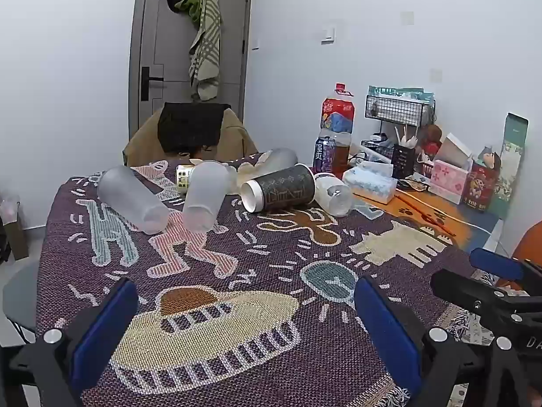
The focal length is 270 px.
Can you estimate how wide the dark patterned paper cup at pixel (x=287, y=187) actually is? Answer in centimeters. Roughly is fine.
My estimate is 7 cm.
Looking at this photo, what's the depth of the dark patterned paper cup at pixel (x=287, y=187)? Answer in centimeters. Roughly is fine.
52 cm from the camera.
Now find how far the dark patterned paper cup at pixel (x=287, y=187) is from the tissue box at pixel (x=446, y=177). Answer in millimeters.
About 634 mm.
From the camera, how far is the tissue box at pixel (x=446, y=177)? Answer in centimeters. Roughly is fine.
The tissue box at pixel (x=446, y=177) sits about 73 cm away.
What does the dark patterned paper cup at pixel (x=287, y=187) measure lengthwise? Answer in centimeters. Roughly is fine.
Best guess, 15 cm.
